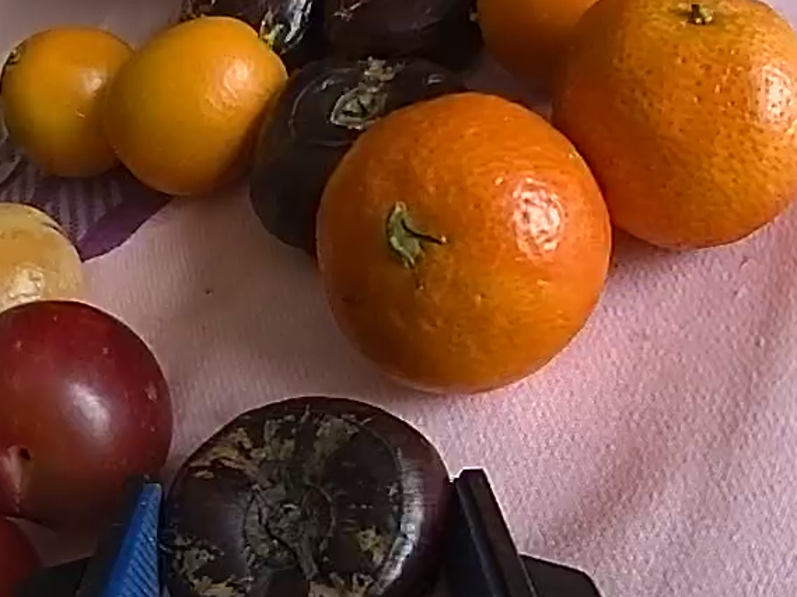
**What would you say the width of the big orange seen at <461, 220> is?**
It's about 0.042 m across.

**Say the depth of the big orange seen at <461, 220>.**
0.112 m.

